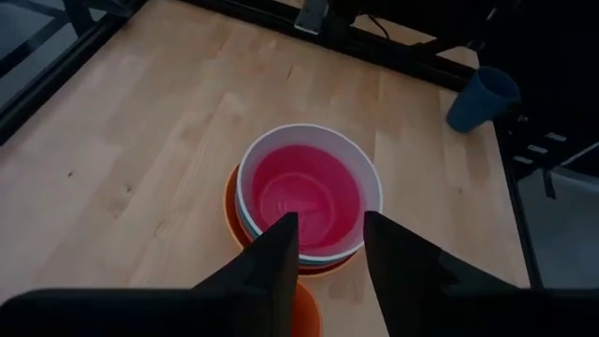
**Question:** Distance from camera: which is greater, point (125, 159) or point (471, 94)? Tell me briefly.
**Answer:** Point (471, 94).

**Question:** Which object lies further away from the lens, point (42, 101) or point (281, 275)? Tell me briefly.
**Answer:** Point (42, 101), it's more distant.

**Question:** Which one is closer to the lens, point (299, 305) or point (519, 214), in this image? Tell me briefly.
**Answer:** Point (299, 305).

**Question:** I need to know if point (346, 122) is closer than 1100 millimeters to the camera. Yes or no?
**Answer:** Yes.

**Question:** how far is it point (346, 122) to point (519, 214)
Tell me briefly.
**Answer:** Roughly 327 millimeters.

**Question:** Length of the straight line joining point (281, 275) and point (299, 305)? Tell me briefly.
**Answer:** Best guess: 217 millimeters.

